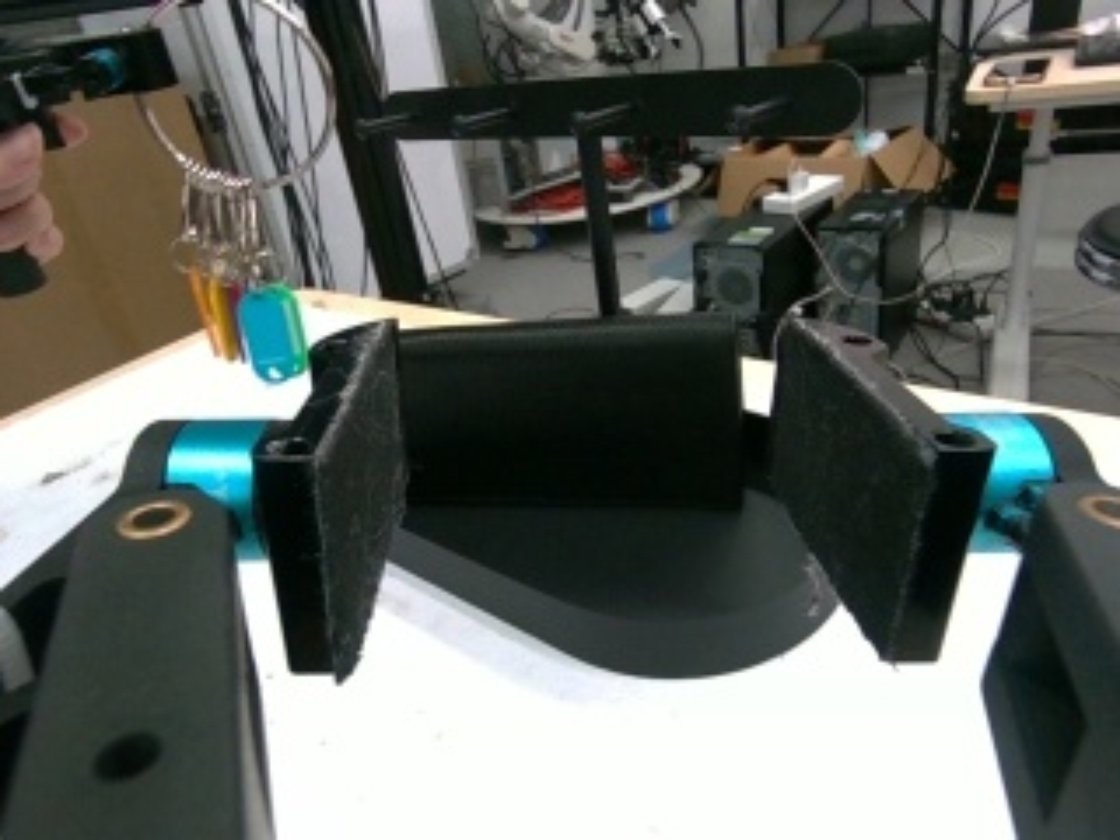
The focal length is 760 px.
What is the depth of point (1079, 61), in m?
1.147
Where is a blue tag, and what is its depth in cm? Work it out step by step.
Pixel: (271, 330)
Edge pixels: (263, 289), (283, 378)
Size in pixels = √((283 - 263)² + (378 - 289)²) = 91 px
True size ≈ 4.7 cm
Distance from the camera = focal length · true size / size in pixels = 760 · 4.7 / 91 = 39.3 cm
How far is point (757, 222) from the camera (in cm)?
170.1
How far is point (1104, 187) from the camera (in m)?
1.438
